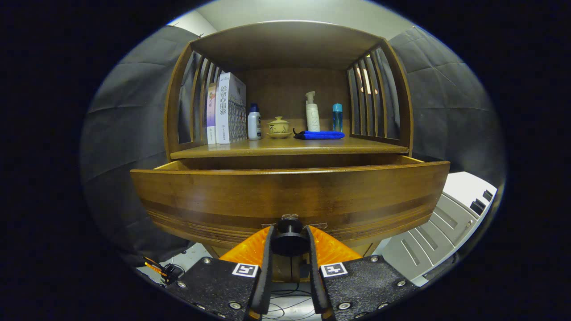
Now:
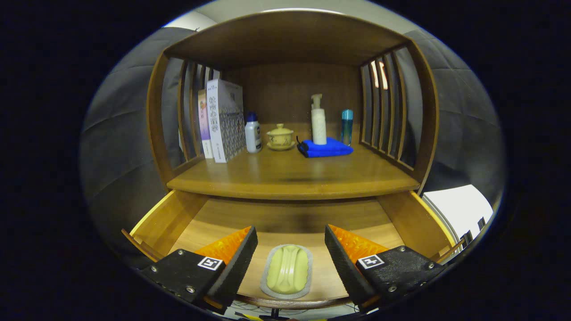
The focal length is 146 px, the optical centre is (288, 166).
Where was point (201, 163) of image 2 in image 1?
[204, 146]
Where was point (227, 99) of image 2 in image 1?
[235, 90]
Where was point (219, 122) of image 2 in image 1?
[227, 107]
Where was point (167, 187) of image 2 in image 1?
[170, 157]
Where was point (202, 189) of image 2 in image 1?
[208, 153]
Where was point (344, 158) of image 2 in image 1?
[336, 140]
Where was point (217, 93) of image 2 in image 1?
[228, 83]
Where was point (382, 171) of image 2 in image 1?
[373, 144]
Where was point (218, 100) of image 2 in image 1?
[228, 89]
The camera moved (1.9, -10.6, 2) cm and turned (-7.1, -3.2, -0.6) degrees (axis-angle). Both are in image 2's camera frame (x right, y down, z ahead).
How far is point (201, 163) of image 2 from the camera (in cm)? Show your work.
Match in image 1: (204, 146)
Lens distortion: too large to triangulate
Estimated depth ≈ 34.4 cm
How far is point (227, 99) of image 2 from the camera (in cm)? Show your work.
Match in image 1: (235, 90)
Lens distortion: too large to triangulate
Estimated depth ≈ 31.7 cm
